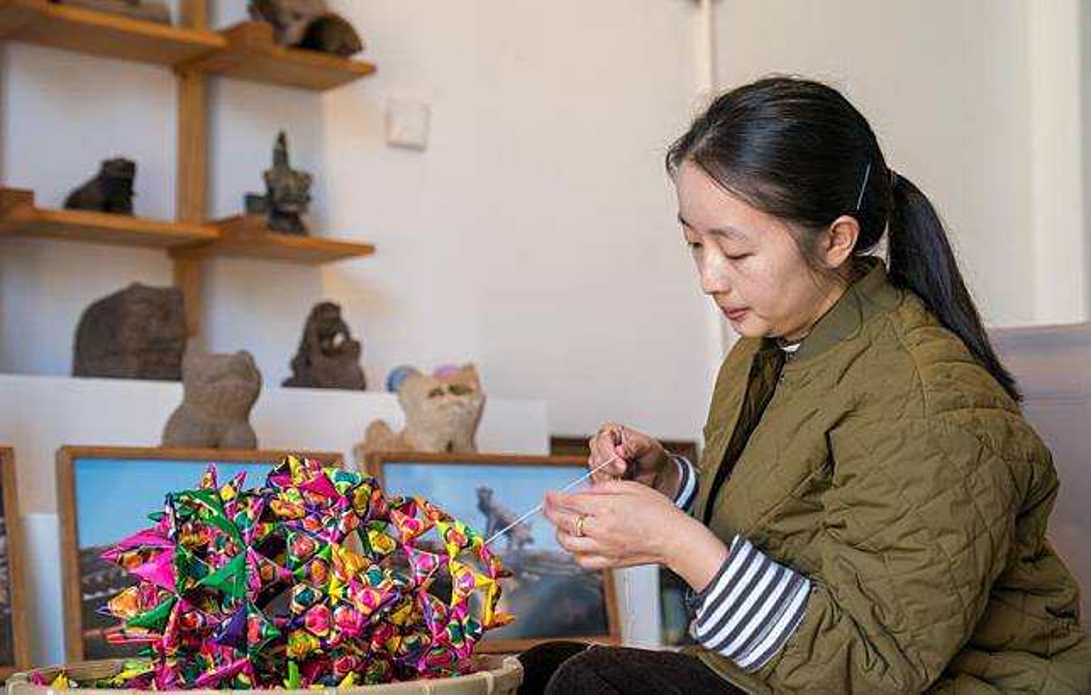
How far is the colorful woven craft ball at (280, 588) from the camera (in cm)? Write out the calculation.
Opposite edges: (109, 560), (500, 563)
True size ~ 27.4 cm
Apparent size = sqrt((500 - 109)**2 + (563 - 560)**2) = 391 px
Focal length ~ 1570 px
Distance = focal length * true size / apparent size = 1570 * 27.4 / 391 = 110.0 cm
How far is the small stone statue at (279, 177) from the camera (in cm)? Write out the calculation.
Opposite edges: (278, 131), (278, 232)
True size ~ 18.8 cm
Apparent size = 232 - 131 = 101 px
Distance = focal length * true size / apparent size = 1570 * 18.8 / 101 = 292.2 cm
